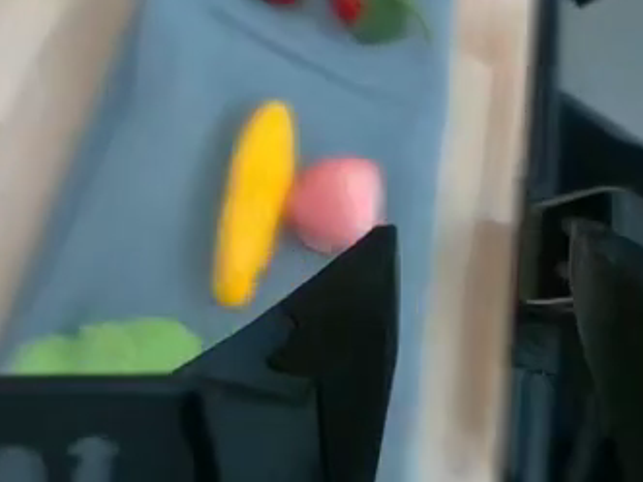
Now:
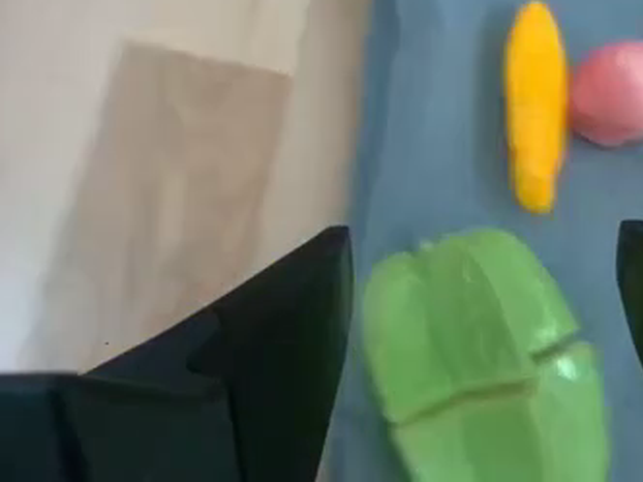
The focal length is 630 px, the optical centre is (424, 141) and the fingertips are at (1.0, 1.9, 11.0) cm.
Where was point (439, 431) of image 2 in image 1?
out of view
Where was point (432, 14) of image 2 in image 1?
[170, 93]
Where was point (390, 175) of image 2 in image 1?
[80, 247]
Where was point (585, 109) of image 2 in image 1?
[302, 213]
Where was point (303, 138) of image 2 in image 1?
out of view
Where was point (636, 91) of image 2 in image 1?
[351, 205]
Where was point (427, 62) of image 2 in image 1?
[151, 140]
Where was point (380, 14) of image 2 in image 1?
[114, 82]
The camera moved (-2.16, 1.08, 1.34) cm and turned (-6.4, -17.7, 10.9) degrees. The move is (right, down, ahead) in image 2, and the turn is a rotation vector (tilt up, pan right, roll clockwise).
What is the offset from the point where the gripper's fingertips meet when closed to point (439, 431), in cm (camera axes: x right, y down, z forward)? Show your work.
Same point in image 1: out of view, so can't triangulate
Estimated depth ≈ 12.6 cm
Right of the camera = (x - centre x) · depth / focal length = (439 - 424) · 12.6 / 630 = 0.3 cm
Down from the camera = (y - centre y) · depth / focal length = (431 - 141) · 12.6 / 630 = 5.8 cm
From the fingertips = (right, down, depth) - fingertips = (0.3, 5.8, 12.6) - (1.0, 1.9, 11.0) = (-0.7, 3.9, 1.6) cm
Is that point where the fingertips would close? no
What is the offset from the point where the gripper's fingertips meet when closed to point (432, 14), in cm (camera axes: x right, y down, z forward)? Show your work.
Same point in image 1: (170, 93)
Lens distortion: small
Corrected for the turn = (170, 93) rotated by (6.4, 17.7, -10.9) degrees = (364, 56)
Shift in x = 364 - 432 = -68 px
Pixels from centre = 364 - 424 = -60 px
Depth = (focal length · move right - pixels from centre · move ahead) / shift = (630 · (-2.16) - (-60) · 1.34) / (-68) = (-1360.8 - (-80.4)) / (-68) = -1280.4 / (-68) = 18.8 cm
Right of the camera = (x - centre x) · depth / focal length = (432 - 424) · 18.8 / 630 = 0.2 cm
Down from the camera = (y - centre y) · depth / focal length = (14 - 141) · 18.8 / 630 = -3.8 cm
From the fingertips = (right, down, depth) - fingertips = (0.2, -3.8, 18.8) - (1.0, 1.9, 11.0) = (-0.8, -5.7, 7.8) cm
Is that point where the fingertips would close? no
